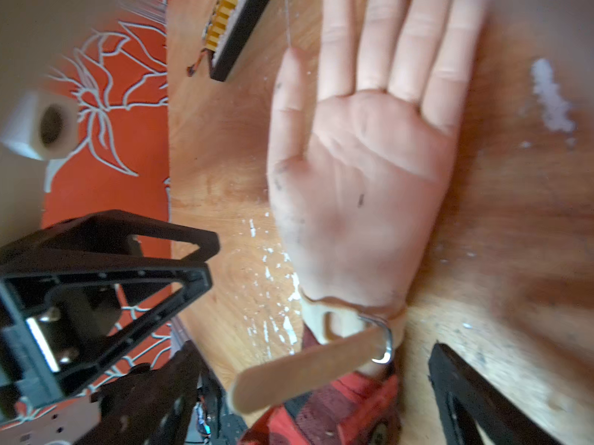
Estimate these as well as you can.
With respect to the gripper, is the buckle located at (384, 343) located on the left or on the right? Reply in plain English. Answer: Right!
